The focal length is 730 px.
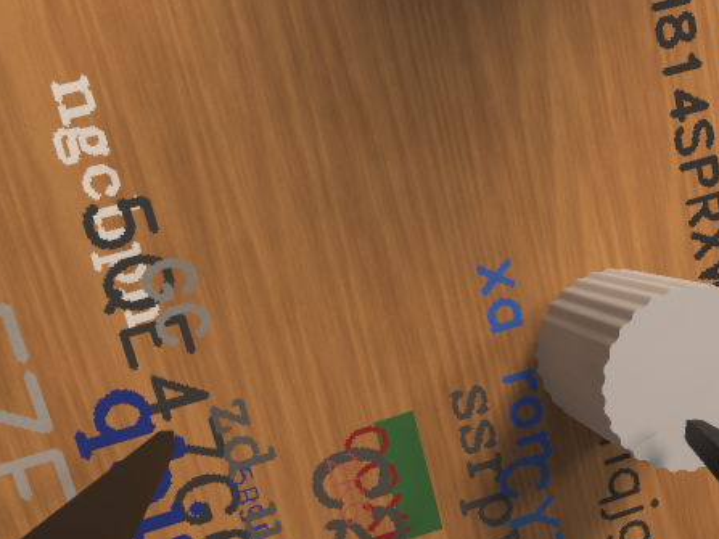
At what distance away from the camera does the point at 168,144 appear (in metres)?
0.148

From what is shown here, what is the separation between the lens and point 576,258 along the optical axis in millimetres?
164

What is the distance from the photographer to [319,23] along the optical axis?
150mm

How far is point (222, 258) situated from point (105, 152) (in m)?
0.031

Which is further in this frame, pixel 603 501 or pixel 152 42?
pixel 603 501

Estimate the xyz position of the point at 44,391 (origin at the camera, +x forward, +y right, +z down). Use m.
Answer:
(0.148, -0.065, 0.025)

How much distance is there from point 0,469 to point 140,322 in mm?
42

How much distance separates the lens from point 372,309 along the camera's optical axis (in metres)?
0.158

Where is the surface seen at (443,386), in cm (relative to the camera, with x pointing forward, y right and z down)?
(16.2, 1.9, 2.6)

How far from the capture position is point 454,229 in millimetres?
159

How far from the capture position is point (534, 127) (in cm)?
16.0

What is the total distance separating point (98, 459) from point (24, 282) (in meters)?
0.040

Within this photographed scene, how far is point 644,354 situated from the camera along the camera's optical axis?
0.135 meters

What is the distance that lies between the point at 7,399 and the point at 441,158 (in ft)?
0.338

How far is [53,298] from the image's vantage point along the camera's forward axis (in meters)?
0.147
